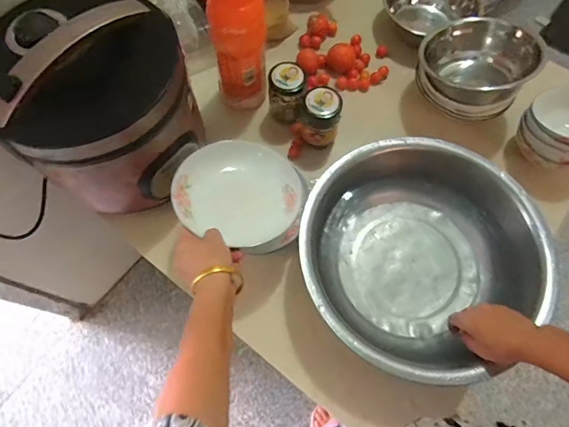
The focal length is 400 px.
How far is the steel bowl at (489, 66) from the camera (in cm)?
69.0
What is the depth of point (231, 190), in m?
0.536
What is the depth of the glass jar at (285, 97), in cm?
69.2
